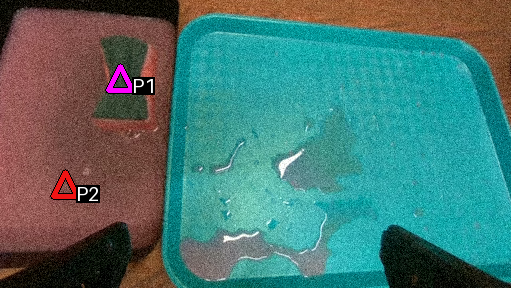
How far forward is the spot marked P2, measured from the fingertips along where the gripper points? 12.5 cm
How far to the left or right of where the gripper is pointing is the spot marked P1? left by 13.0 cm
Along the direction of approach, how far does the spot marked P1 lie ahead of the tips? 18.0 cm
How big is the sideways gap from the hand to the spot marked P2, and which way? left by 17.6 cm
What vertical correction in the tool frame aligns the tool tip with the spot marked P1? up by 2.0 cm
